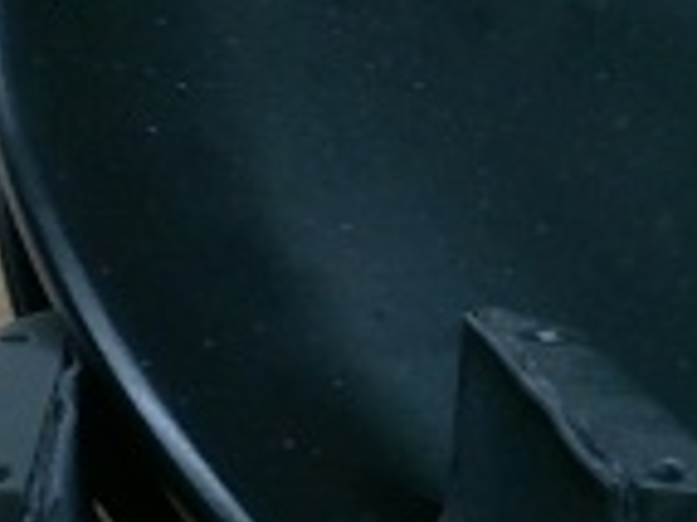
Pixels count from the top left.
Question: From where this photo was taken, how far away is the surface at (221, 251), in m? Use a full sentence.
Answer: In this image, the depth of the surface at (221, 251) is roughly 0.138 m.

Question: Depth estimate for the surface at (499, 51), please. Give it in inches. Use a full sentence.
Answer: The surface at (499, 51) appears at a camera distance of 8.2 in.

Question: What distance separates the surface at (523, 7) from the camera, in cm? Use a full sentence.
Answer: The camera sees the surface at (523, 7) at a depth of 21.6 cm.

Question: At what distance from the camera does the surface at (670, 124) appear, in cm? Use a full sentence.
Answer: In camera coordinates, the surface at (670, 124) has a depth of 21.8 cm.

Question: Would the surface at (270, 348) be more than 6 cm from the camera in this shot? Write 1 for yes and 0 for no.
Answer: 1

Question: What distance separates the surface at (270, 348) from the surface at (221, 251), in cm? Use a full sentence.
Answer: In the real scene, the surface at (270, 348) and the surface at (221, 251) are separated by 1.6 cm, point to point.

